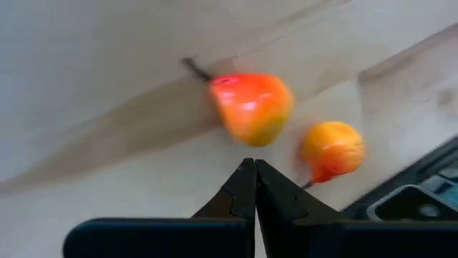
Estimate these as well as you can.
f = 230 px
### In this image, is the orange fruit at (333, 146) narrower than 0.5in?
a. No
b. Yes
a. No

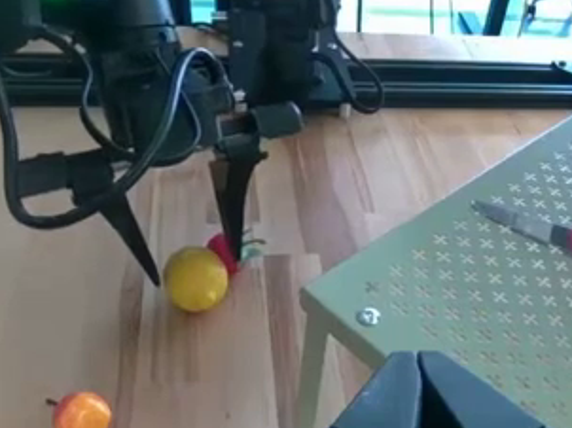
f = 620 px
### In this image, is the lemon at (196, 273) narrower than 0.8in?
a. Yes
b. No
b. No

